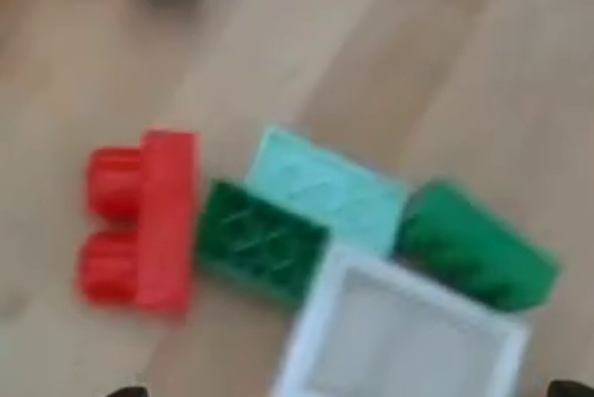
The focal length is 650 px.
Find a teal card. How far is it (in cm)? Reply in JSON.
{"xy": [325, 186], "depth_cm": 25.8}
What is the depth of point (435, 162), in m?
0.287
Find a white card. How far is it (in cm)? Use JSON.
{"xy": [401, 360], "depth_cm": 24.8}
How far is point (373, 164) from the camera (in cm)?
27.9
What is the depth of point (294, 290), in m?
0.240
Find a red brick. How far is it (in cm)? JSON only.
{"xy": [140, 222], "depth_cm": 21.8}
